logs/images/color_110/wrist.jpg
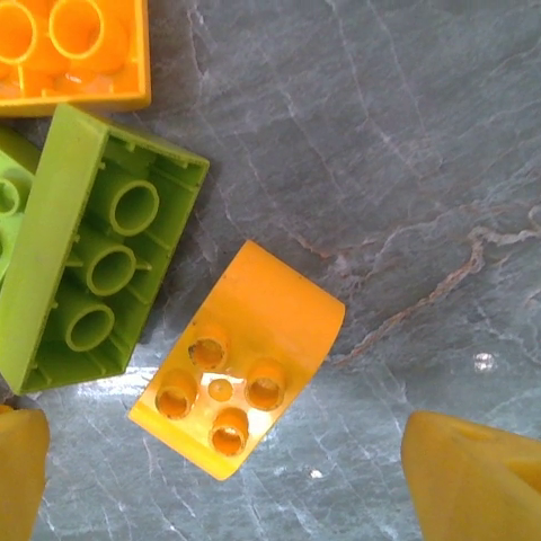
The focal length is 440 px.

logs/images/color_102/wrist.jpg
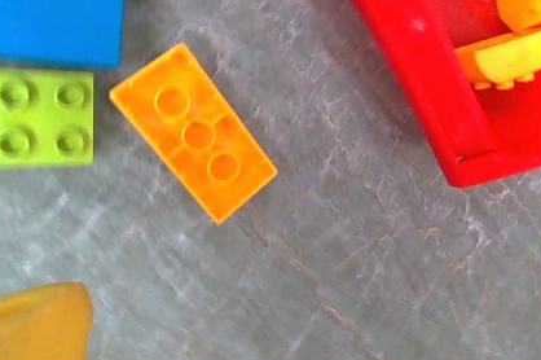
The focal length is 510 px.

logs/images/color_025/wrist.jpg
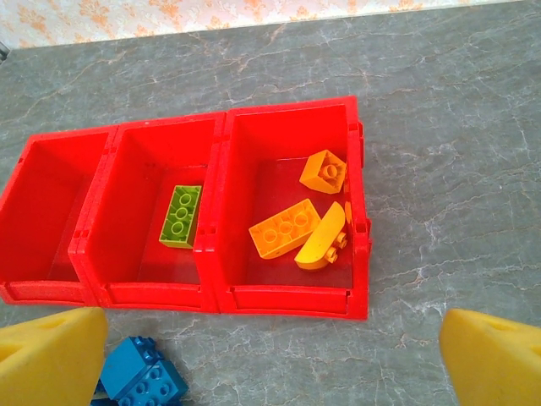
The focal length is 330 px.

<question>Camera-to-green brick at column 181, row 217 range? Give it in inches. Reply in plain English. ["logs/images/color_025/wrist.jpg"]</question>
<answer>Along the camera's viewing axis, the green brick at column 181, row 217 is 13.7 inches out.</answer>
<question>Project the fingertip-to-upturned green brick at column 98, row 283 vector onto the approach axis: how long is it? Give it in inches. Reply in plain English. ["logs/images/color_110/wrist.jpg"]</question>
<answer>The forward offset of the upturned green brick at column 98, row 283 from the gripper's fingertips along the gripper's axis is 0.9 inches.</answer>
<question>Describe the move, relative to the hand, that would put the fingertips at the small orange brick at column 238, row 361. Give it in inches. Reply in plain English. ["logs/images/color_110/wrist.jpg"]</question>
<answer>My fingers reach the small orange brick at column 238, row 361 once I move 0.1 inches to the right, 0.2 inches up and 0.7 inches forward.</answer>
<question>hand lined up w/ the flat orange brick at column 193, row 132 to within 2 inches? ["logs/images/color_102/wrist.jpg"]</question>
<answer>no</answer>
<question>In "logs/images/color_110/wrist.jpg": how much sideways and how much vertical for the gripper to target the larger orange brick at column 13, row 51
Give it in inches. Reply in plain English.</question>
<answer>To point right at the larger orange brick at column 13, row 51, I need to shift 1.9 inches to the left and 2.9 inches up.</answer>
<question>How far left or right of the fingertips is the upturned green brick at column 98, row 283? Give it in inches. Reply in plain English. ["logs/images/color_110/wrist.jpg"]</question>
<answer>With respect to the gripper tips, the lateral displacement of the upturned green brick at column 98, row 283 is 1.2 inches to the left.</answer>
